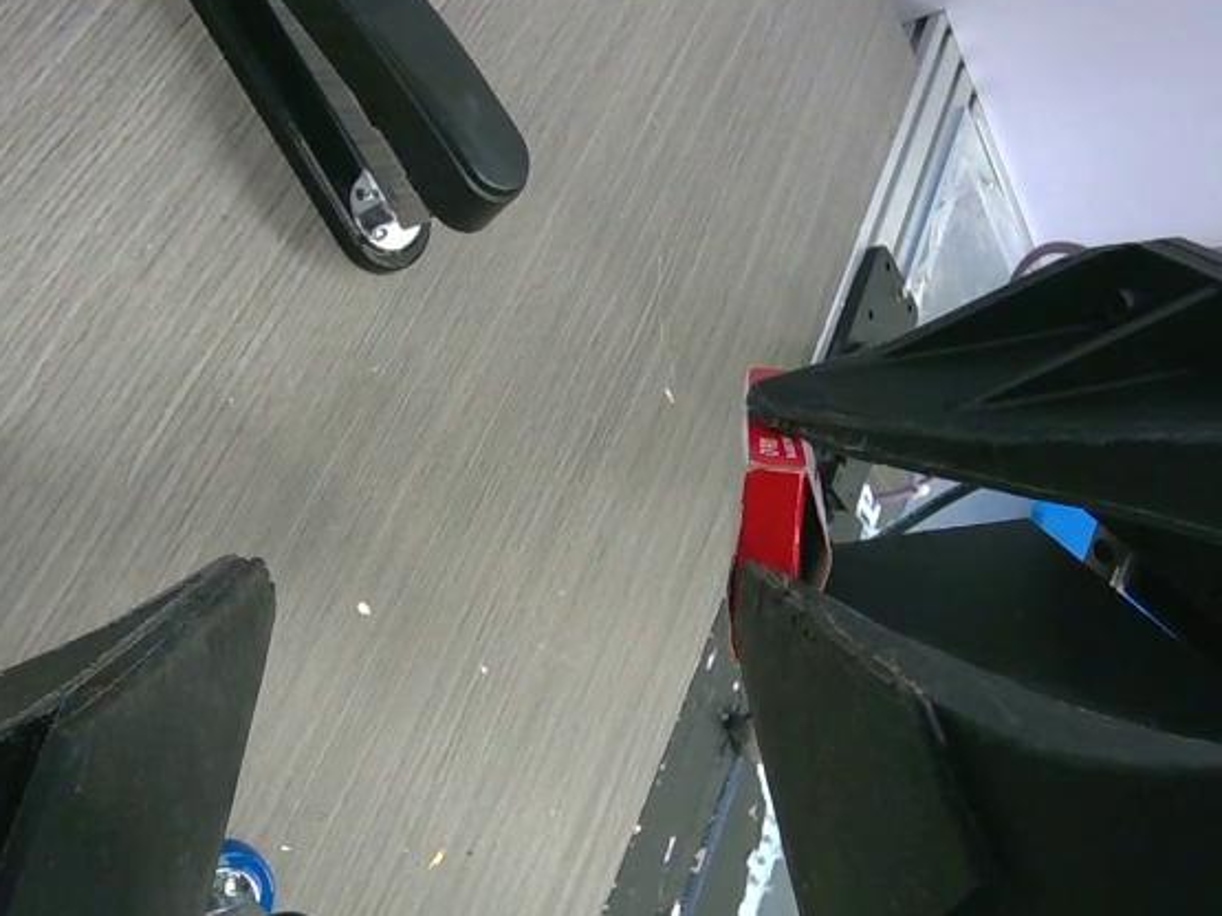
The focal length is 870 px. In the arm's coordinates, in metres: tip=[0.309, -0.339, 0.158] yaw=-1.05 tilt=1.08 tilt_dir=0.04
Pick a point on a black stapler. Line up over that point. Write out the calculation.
Black stapler: pixel (329, 40)
Where the gripper would land: (187, 538)
Offset right in the image ≈ 0.019 m
Offset up in the image ≈ 0.137 m
Image right, in the arm's axes = (cos(yaw), sin(yaw)) = (cos(-1.05), sin(-1.05)) = (0.498, -0.867)
Image up, in the arm's axes = (-sin(yaw), cos(yaw)) = (0.867, 0.498)
Move = offset right × image right + offset up × image up = 0.019 × (0.498, -0.867) + 0.137 × (0.867, 0.498) = (0.128, 0.052) m
Target = tip + move = (0.309, -0.339) + (0.128, 0.052) = (0.437, -0.287) m
Distance to move = √(0.128² + 0.052²) = 0.138 m
Lined up to begin with (within 0.02 m)? 0.138 ≥ 0.02, so no
